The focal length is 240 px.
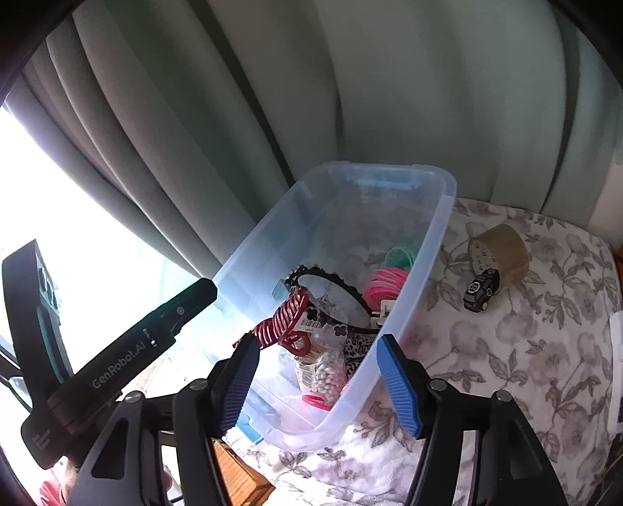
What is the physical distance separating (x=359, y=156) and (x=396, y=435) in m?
0.451

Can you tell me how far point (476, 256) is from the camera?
280mm

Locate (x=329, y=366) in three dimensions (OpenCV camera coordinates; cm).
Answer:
(1.5, 10.3, 24.8)

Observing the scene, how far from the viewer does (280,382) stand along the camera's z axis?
12.76 inches

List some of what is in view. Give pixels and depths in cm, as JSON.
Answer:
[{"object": "bin", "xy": [435, 249], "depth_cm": 17.6}]

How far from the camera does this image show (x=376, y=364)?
0.142 m

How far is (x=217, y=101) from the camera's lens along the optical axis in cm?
25.4

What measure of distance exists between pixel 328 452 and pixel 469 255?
0.330m

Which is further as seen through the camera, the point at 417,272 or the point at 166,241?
the point at 166,241

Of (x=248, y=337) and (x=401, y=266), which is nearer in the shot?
(x=248, y=337)

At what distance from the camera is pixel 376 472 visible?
0.200 m

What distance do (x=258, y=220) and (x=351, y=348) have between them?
0.823 ft

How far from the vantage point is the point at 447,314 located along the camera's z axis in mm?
285

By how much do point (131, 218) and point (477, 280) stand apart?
474 mm

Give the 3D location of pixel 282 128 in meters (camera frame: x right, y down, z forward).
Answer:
(-0.057, -0.247, 0.351)

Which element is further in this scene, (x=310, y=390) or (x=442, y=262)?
(x=442, y=262)

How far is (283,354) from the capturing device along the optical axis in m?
0.347

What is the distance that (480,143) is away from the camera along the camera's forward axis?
0.258 metres
